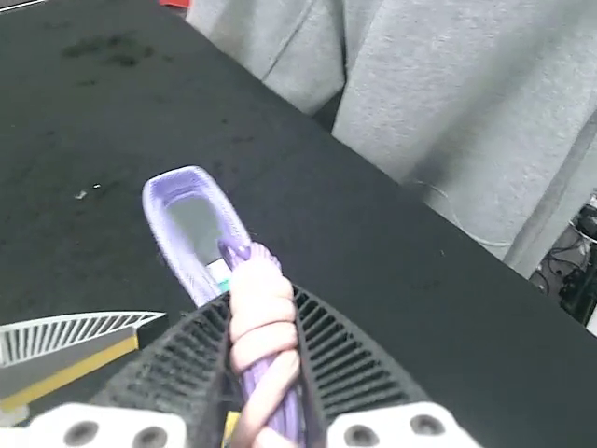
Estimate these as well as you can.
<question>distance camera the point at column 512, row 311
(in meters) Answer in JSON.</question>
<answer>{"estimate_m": 0.413}</answer>
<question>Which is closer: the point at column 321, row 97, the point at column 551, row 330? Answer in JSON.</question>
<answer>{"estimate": "point at column 551, row 330"}</answer>
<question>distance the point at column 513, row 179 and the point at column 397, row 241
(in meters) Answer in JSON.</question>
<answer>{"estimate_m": 0.185}</answer>
